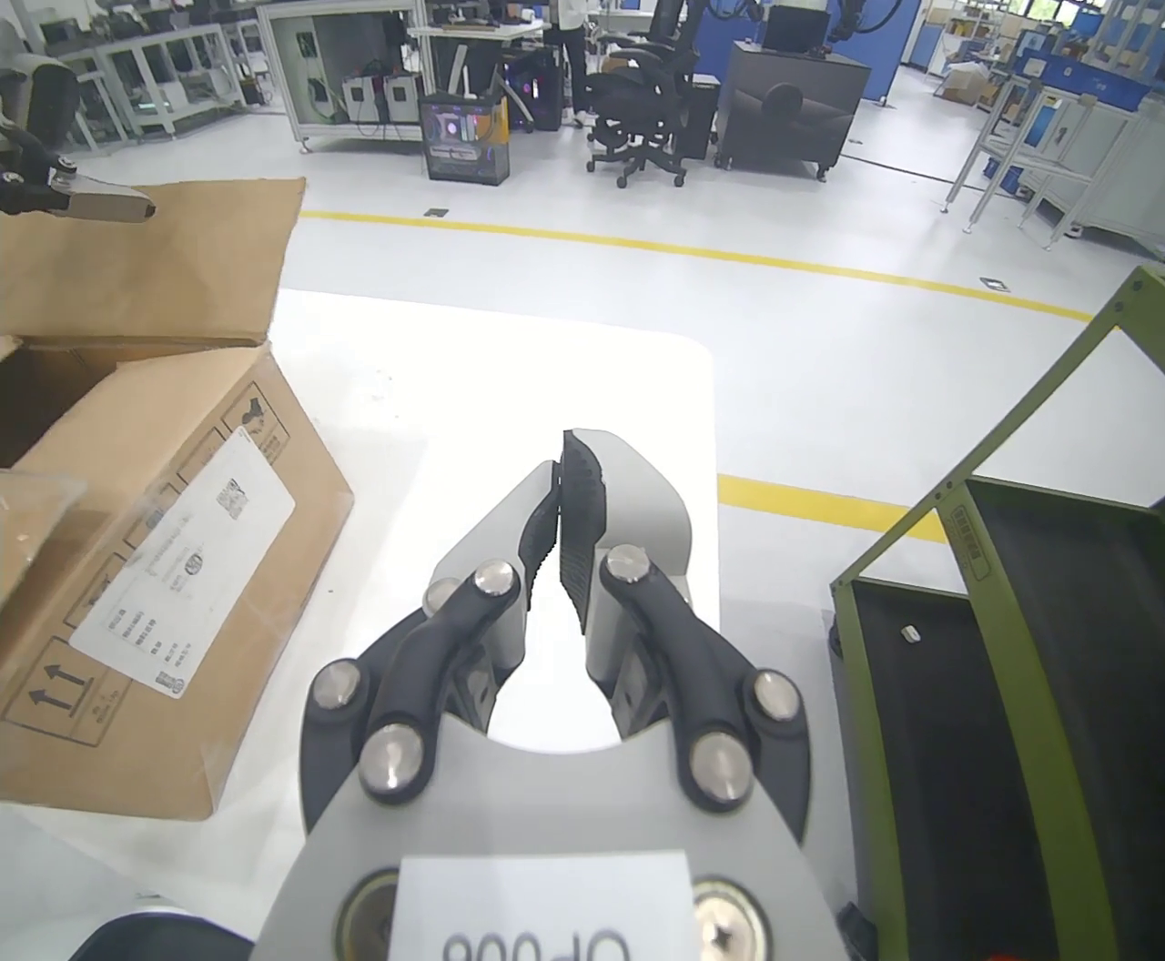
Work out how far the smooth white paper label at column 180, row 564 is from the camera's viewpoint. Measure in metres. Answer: 0.225
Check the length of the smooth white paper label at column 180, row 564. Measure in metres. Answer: 0.133
